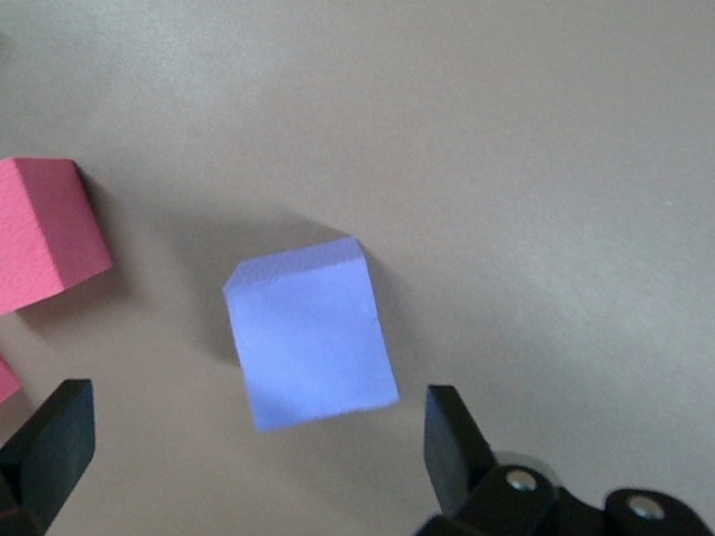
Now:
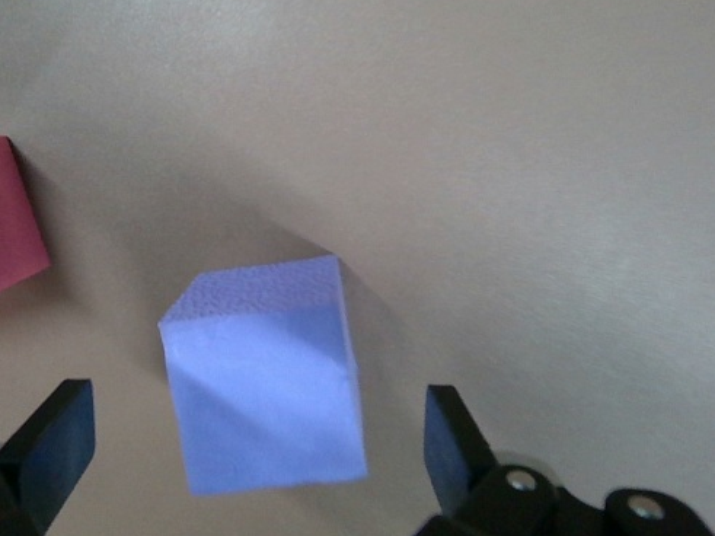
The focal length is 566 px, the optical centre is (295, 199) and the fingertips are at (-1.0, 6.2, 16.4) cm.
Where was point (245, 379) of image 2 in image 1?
[295, 327]
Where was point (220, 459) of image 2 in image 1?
[279, 398]
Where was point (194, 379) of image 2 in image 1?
[254, 331]
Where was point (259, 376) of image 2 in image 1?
[306, 324]
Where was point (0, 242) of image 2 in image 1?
[77, 243]
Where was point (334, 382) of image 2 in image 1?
[365, 326]
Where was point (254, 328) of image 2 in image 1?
[299, 286]
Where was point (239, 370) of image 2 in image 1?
[290, 321]
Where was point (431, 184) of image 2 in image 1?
[428, 173]
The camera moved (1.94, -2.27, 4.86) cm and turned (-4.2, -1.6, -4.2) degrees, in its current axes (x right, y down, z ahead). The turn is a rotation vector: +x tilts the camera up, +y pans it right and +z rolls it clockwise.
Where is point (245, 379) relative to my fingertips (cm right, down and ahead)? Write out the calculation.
In image 1: (295, 327)
Lens distortion: small
Without the rotation = (295, 327) rotated by (4.2, 1.6, 4.2) degrees = (303, 284)
Parallax in y = 284 − 379 = -95 px
Pixels from centre = 284 − 199 = 85 px
Depth = (focal length × move down − pixels from centre × move ahead) ÷ parallax = (566 × (-2.27) − 85 × 4.86) ÷ (-95) = (-1284.82 − 413.1) ÷ (-95) = -1697.92 ÷ (-95) = 17.9 cm
Right of the camera = (x − centre x) × depth ÷ focal length = (245 − 295) × 17.9 ÷ 566 = -1.6 cm
Down from the camera = (y − centre y) × depth ÷ focal length = (379 − 199) × 17.9 ÷ 566 = 5.7 cm
From the fingertips = (right, down, depth) − fingertips = (-1.6, 5.7, 17.9) − (-1.0, 6.2, 16.4) = (-0.6, -0.5, 1.5) cm
Between the fingers? maybe
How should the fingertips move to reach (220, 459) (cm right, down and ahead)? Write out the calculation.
In image 1: (279, 398)
Lens distortion: small
Without the rotation = (279, 398) rotated by (4.2, 1.6, 4.2) degrees = (282, 351)
Parallax in y = 351 − 459 = -108 px
Pixels from centre = 351 − 199 = 152 px
Depth = (focal length × move down − pixels from centre × move ahead) ÷ parallax = (566 × (-2.27) − 152 × 4.86) ÷ (-108) = (-1284.82 − 738.72) ÷ (-108) = -2023.54 ÷ (-108) = 18.7 cm
Right of the camera = (x − centre x) × depth ÷ focal length = (220 − 295) × 18.7 ÷ 566 = -2.5 cm
Down from the camera = (y − centre y) × depth ÷ focal length = (459 − 199) × 18.7 ÷ 566 = 8.6 cm
From the fingertips = (right, down, depth) − fingertips = (-2.5, 8.6, 18.7) − (-1.0, 6.2, 16.4) = (-1.5, 2.4, 2.3) cm
Between the fingers? no
